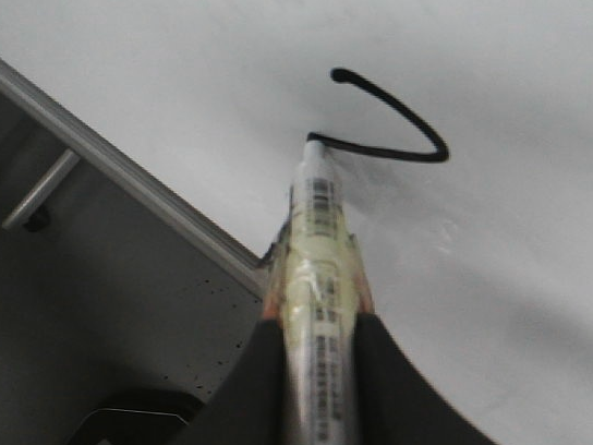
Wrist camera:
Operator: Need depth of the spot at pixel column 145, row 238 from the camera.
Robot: 1.135m.
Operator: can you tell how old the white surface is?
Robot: No, its age can't be told from the photo.
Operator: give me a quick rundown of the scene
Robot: A pale surface with a metal-looking edge fills most of the view, with a bent black line on it. A blurry, pale, ribbed pointed shape comes up from the bottom, its tip at one end of the line. Past the edge on the left is a dark grey floor with a metal bar and a dark object at the bottom.
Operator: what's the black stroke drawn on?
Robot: The black stroke is on the white surface.
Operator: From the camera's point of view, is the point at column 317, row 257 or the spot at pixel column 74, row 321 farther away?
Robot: The spot at pixel column 74, row 321 is deeper.
